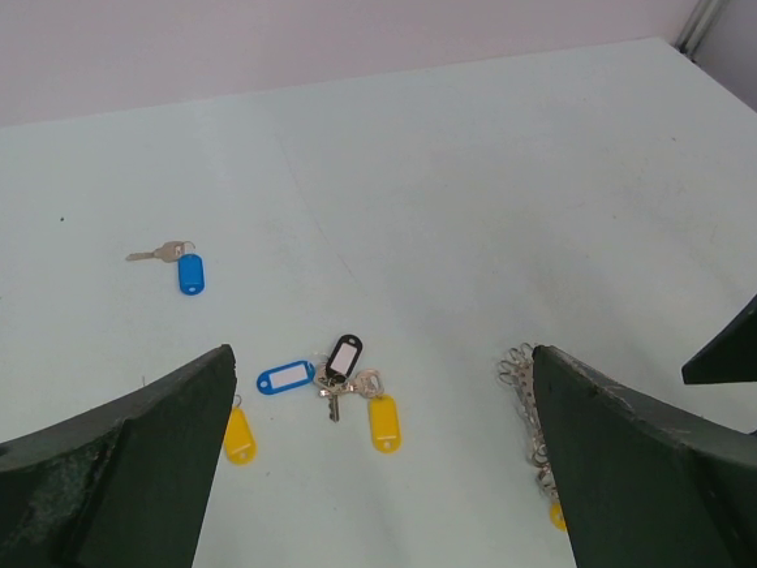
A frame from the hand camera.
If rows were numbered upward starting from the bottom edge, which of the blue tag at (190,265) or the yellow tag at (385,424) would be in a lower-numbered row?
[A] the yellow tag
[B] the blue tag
A
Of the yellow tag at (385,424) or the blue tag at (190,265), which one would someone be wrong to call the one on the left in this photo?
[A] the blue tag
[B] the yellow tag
B
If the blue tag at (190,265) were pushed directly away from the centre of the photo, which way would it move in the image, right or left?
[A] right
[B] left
B
